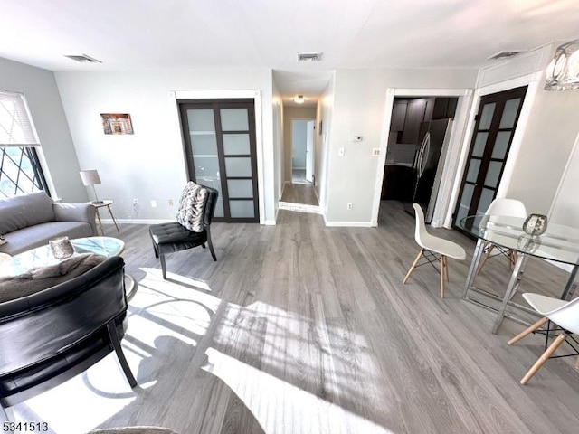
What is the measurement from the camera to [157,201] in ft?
13.0

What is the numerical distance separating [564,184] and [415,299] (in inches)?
87.3

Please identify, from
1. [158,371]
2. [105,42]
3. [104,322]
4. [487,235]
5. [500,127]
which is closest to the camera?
[104,322]

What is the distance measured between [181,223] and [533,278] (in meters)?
3.99

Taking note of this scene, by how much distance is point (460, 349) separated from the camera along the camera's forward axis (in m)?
1.61

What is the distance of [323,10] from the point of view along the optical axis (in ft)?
5.95

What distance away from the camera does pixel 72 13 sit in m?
1.82

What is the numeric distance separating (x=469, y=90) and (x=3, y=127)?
629 centimetres

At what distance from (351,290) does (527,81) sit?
3.14 meters

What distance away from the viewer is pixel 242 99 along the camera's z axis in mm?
3475

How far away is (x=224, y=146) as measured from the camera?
3746 millimetres

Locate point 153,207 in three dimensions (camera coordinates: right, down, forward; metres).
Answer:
(-2.42, -0.17, 4.00)

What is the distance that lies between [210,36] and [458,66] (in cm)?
330

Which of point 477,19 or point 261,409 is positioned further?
point 477,19

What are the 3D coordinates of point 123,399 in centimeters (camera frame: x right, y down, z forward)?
(-96, 105, 129)

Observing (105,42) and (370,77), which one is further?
(370,77)

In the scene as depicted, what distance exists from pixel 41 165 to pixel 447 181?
246 inches

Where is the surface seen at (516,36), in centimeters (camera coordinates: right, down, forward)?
(222, -177, 220)

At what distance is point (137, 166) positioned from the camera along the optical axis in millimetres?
3758

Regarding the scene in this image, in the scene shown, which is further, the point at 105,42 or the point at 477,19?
the point at 105,42

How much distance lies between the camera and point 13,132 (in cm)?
289

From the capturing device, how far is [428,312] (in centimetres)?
196

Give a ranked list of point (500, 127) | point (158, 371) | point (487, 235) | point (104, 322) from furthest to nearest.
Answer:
point (500, 127), point (487, 235), point (158, 371), point (104, 322)
